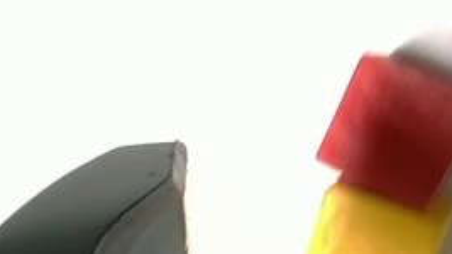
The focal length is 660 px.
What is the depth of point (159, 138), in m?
0.299
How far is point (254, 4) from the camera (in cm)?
26.5
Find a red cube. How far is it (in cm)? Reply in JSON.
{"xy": [398, 132], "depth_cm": 20.9}
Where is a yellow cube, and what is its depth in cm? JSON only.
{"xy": [373, 253], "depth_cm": 22.2}
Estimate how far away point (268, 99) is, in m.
0.271
